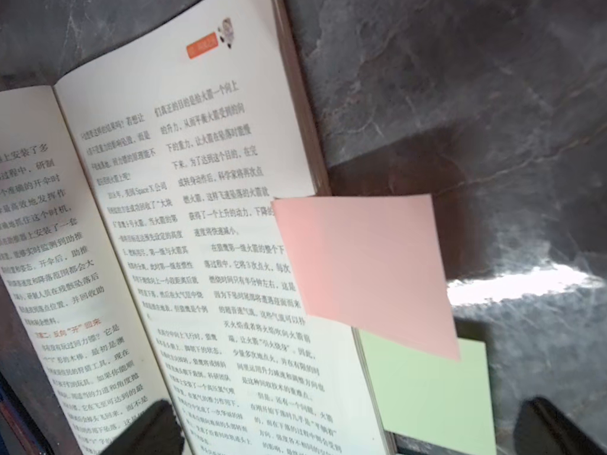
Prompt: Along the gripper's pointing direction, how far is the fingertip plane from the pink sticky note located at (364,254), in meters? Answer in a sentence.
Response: In the pointing direction, the distance still to close between the jaws and the pink sticky note located at (364,254) is 0.065 meters.

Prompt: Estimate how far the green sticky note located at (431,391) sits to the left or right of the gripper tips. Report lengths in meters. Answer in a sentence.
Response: Relative to the jaws, the side-to-side position of the green sticky note located at (431,391) is 0.035 meters to the right.

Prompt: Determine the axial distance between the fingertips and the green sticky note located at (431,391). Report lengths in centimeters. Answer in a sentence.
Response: The fingertips would come level with the green sticky note located at (431,391) after a forward move of 5.1 centimeters.

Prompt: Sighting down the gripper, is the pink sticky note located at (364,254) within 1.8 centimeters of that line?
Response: yes

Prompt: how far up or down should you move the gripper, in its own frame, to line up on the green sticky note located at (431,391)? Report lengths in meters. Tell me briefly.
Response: Move 0.051 meters down.

